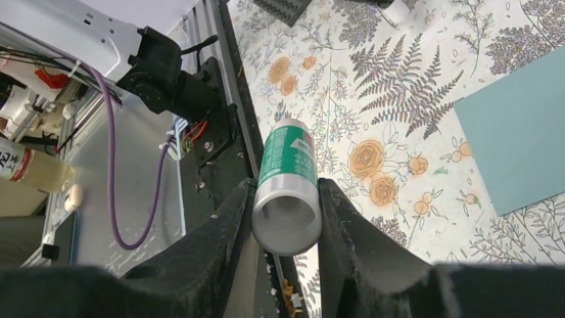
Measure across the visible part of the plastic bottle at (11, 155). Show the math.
Physical size ≈ 7.3 cm
Edge pixels: (4, 178), (15, 143)
Size in the image = √((15 − 4)² + (178 − 143)²) = 37 px
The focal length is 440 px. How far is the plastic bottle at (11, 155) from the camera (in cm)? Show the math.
Depth = focal length × physical size / size in the image = 440 × 7.3 / 37 = 86.8 cm
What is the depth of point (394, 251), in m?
0.085
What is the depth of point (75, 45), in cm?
51.4
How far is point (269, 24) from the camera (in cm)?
66.0
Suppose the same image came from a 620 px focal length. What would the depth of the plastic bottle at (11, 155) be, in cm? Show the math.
Depth = focal length × physical size / size in the image = 620 × 7.3 / 37 = 122.3 cm
